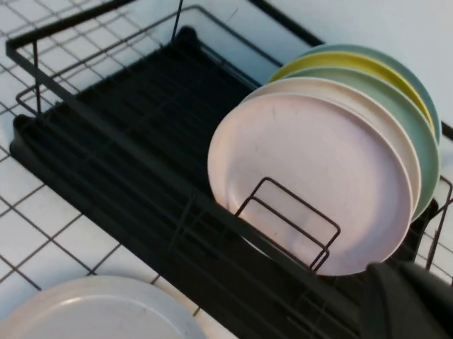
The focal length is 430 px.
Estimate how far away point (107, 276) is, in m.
0.397
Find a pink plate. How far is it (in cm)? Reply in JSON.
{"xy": [311, 177], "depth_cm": 37.2}
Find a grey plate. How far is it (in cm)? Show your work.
Position in the image: (93, 311)
Edges: (18, 307), (182, 307)
Size in the image = 182 − 18 = 164 px
Real size ≈ 14.2 cm
Distance = focal length × real size ÷ size in the image = 430 × 14.2 ÷ 164 = 37.2 cm
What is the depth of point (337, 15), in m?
0.556
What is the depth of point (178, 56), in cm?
60.6
